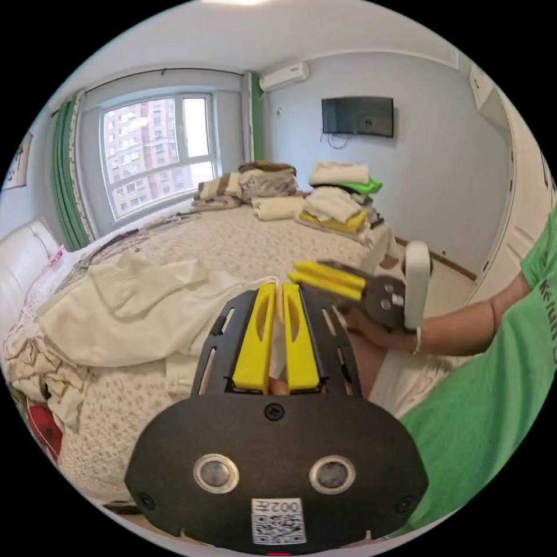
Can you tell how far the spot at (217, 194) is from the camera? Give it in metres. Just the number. 1.115
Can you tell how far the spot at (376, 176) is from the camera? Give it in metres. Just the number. 1.825
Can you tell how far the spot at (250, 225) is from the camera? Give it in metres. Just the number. 0.873
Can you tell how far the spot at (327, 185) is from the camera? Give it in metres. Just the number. 0.875
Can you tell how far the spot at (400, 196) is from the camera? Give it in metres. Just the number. 1.762
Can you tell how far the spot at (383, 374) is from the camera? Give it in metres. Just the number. 0.282
